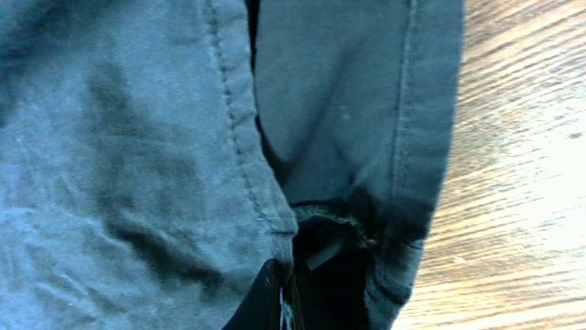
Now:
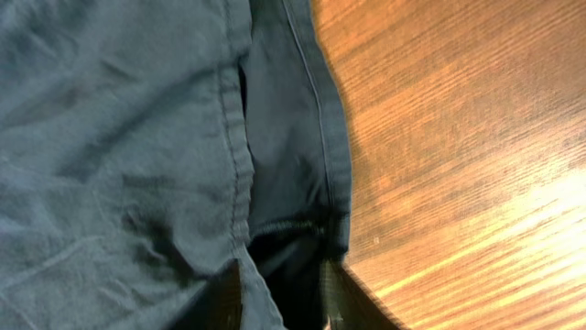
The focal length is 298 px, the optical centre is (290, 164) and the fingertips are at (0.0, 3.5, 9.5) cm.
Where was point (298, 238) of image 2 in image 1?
[337, 239]
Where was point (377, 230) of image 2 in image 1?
[465, 244]
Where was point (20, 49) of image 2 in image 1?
out of view
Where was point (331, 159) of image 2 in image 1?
[412, 122]
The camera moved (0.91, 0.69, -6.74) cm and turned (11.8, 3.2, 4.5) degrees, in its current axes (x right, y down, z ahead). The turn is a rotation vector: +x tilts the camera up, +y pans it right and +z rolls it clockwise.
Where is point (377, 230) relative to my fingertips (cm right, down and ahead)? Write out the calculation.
Match in image 1: (465, 244)
Lens distortion: small
Corrected for the turn = (465, 244) rotated by (-11.8, -3.2, -4.5) degrees = (464, 296)
Disparity in x = 464 − 377 = 87 px
Pixels from centre = 464 − 290 = 174 px
Depth = (focal length × move right − pixels from centre × move ahead) ÷ disparity = (298 × 0.91 − 174 × (-6.74)) ÷ 87 = (271.18 − (-1172.76)) ÷ 87 = 1443.94 ÷ 87 = 16.6 cm
Right of the camera = (x − centre x) × depth ÷ focal length = (377 − 290) × 16.6 ÷ 298 = 4.8 cm
Down from the camera = (y − centre y) × depth ÷ focal length = (230 − 164) × 16.6 ÷ 298 = 3.7 cm
Offset = (right, down, depth) − fingertips = (4.8, 3.7, 16.6) − (0.0, 3.5, 9.5) = (4.8, 0.2, 7.1) cm
Between the fingers? no
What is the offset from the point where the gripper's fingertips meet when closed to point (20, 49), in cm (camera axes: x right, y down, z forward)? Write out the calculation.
Match in image 1: out of view, so can't triangulate
Depth by eye ≈ 16.9 cm
Right of the camera ≈ -15.5 cm
Down from the camera ≈ -6.5 cm
Offset = (right, down, depth) − fingertips = (-15.5, -6.5, 16.9) − (0.0, 3.5, 9.5) = (-15.5, -10.0, 7.4) cm
Between the fingers? no
